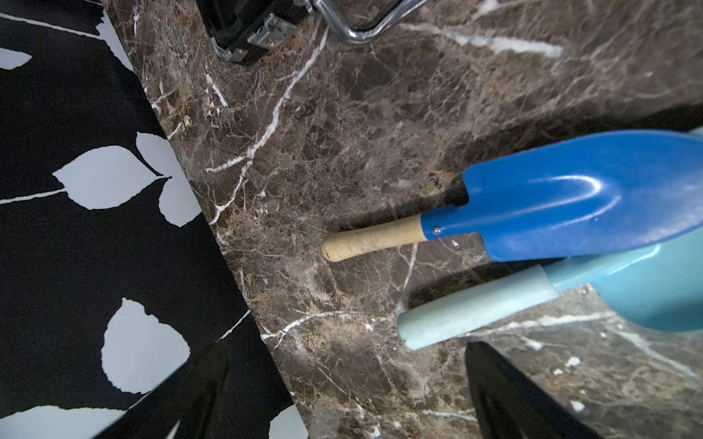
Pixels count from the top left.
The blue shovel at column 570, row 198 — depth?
118 mm.
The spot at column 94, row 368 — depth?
256 mm.
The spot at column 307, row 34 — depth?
181 mm.
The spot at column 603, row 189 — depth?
110 mm.
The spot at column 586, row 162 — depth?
108 mm.
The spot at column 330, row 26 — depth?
149 mm.
